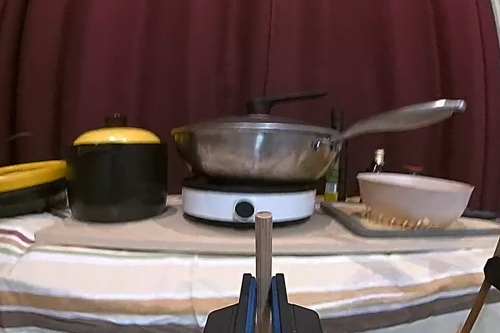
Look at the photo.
Query: Is the white portable burner less than 4 cm wide?
Result: No.
Query: Should the white portable burner go down or up in the frame in order to reach the wok?
Result: Up.
Query: how far and which way, in camera directions (left/right, up/down, forward/back), is the wok near (256, 146) from the black pot near (116, 167)? No need to be exact.
Result: 25 cm right; 2 cm up; 5 cm back.
Query: In terms of the image's left and right, which way does the black pot near (116, 167) go to reach the white portable burner?
Result: Right.
